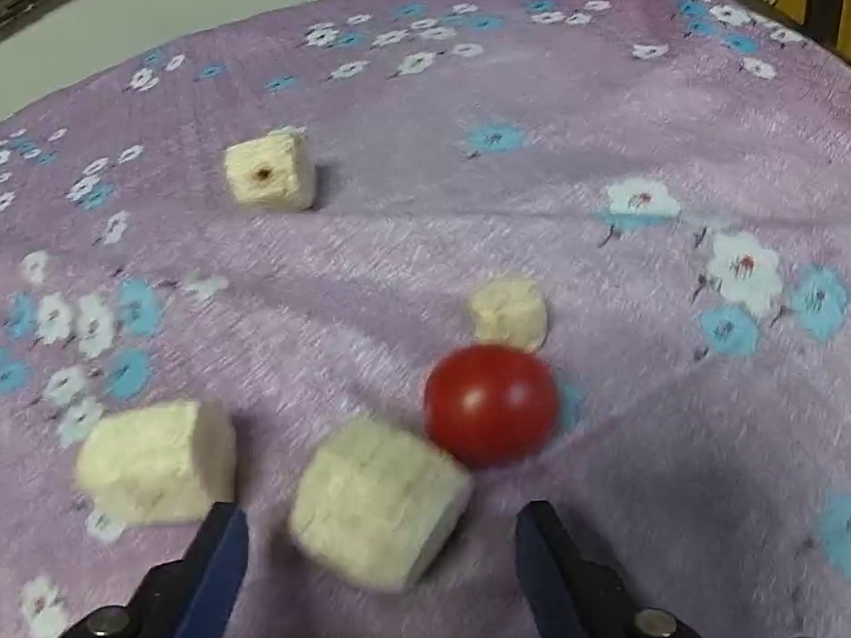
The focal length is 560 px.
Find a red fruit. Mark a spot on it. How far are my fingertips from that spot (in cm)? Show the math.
Where the fingertips would meet: pixel (383, 528), depth: about 12.9 cm
Red fruit: pixel (493, 404), depth: about 11.2 cm
Forward = object depth - fingertip depth = 11.2 - 12.9 = -1.7 cm
Right of the fingertips: about 2.2 cm
Down from the fingertips: about -3.0 cm
Total distance = sqrt(forward^2 + right^2 + down^2) = sqrt((-1.7)^2 + 2.2^2 + (-3.0)^2) = 4.1 cm
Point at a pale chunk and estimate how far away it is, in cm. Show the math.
Position in the image: (377, 502)
Edge pixels: (336, 572), (414, 436)
Apparent span = sqrt((414 - 336)^2 + (572 - 436)^2) = 157 px
Real span: about 3.0 cm
Distance from the camera = focal length * real span / apparent span = 560 * 3.0 / 157 = 10.7 cm
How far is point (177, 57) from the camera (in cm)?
38.1
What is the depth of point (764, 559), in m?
0.10
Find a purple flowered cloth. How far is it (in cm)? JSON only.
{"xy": [825, 351], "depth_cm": 11.8}
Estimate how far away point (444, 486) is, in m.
0.10
